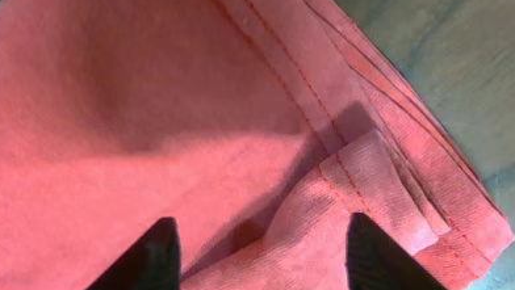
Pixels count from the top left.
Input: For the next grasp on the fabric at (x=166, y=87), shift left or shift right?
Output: left
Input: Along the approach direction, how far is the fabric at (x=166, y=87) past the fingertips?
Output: 3.7 centimetres
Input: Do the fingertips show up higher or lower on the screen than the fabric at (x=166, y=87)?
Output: lower
